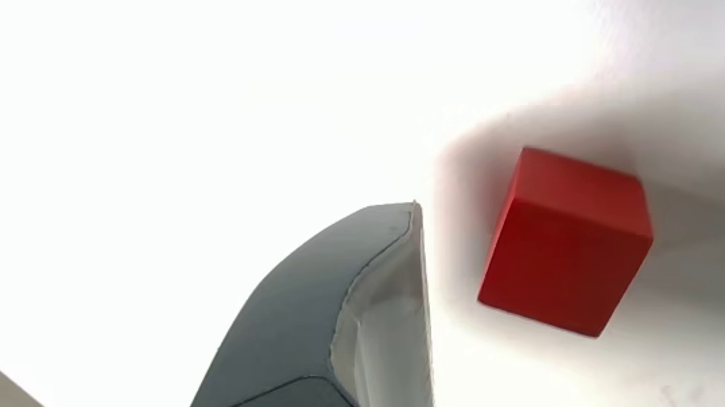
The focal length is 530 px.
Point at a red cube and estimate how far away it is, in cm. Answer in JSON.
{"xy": [568, 241], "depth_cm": 14.9}
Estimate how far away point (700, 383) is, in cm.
21.3
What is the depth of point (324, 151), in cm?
19.6
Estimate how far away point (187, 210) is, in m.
0.231
